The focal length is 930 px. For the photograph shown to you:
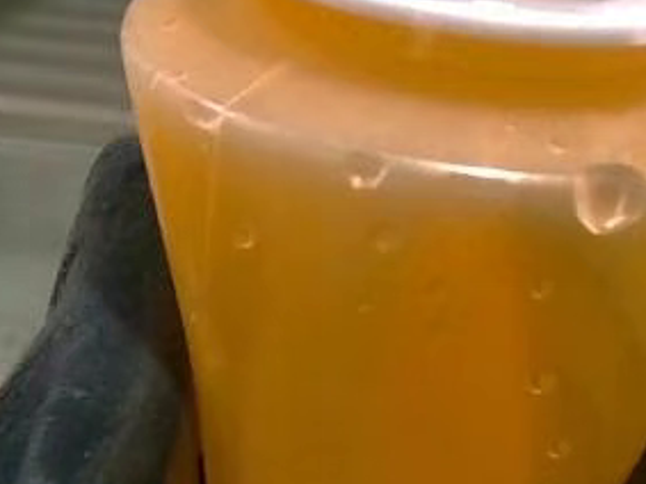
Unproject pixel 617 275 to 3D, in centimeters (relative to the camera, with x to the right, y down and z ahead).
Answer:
(1.8, 0.2, 5.6)

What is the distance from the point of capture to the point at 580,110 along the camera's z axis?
0.057m

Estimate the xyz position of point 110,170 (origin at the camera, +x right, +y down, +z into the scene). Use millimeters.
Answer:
(-18, -6, 74)

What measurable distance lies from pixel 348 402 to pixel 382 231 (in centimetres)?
1.3

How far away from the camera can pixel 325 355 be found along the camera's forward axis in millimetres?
59

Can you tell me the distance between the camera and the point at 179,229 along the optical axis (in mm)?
61

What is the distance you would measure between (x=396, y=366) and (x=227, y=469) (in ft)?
0.055

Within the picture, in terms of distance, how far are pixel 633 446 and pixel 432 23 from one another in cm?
3.2

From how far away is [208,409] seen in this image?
65 millimetres

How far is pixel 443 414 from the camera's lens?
0.197 ft

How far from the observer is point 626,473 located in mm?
66

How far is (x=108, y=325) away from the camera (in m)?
0.062

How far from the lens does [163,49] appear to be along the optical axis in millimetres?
60

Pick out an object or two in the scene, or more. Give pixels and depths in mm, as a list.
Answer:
- squeeze bottle (446,316): 56 mm
